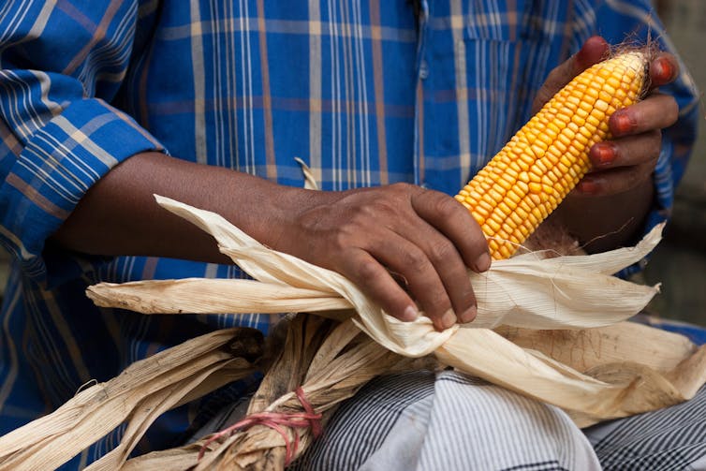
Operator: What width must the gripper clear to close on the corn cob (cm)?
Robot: 5.3 cm
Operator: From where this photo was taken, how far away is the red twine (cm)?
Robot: 82.4 cm
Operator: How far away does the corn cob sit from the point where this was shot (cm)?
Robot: 90.7 cm
